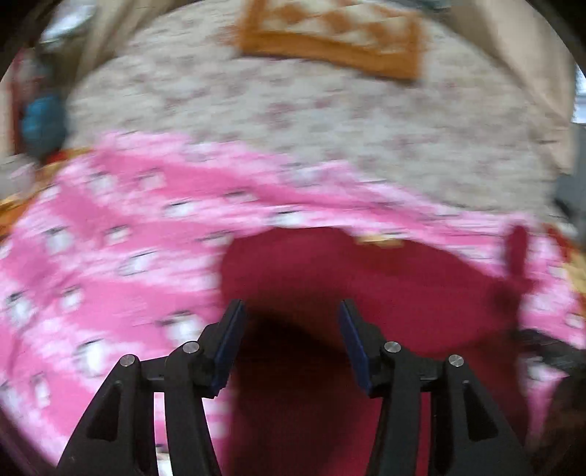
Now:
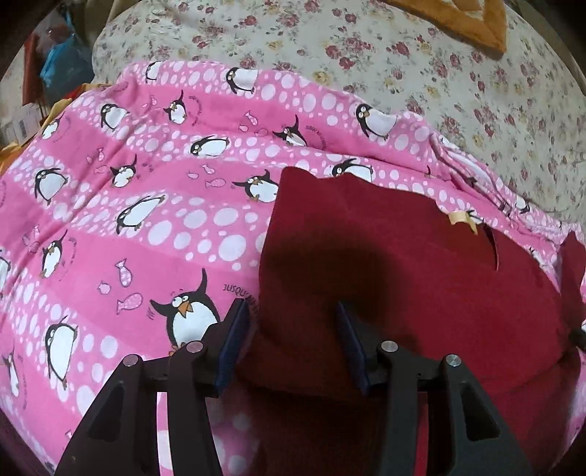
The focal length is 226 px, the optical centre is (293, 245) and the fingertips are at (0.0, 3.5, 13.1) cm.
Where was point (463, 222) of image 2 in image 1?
[370, 241]
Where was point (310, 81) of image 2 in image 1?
[249, 149]
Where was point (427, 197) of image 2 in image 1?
[339, 228]
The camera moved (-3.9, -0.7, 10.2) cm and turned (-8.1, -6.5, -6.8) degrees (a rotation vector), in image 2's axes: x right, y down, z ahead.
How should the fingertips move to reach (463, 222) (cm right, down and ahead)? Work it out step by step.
In image 1: (370, 241)
Lens distortion: too large to triangulate
Estimated depth ≈ 20.6 cm
Right of the camera ≈ 19.7 cm
Down from the camera ≈ -2.7 cm
Offset = (right, down, depth) - fingertips = (19.7, -2.7, 20.6) - (0.0, 3.5, 13.1) = (19.7, -6.2, 7.5) cm
If I closed now, would that point be between the fingertips? no
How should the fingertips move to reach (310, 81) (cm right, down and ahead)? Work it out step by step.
In image 1: (249, 149)
Lens distortion: too large to triangulate
Estimated depth ≈ 23.5 cm
Right of the camera ≈ 2.2 cm
Down from the camera ≈ -21.2 cm
Offset = (right, down, depth) - fingertips = (2.2, -21.2, 23.5) - (0.0, 3.5, 13.1) = (2.2, -24.7, 10.4) cm
If I closed now, would that point be between the fingertips? no
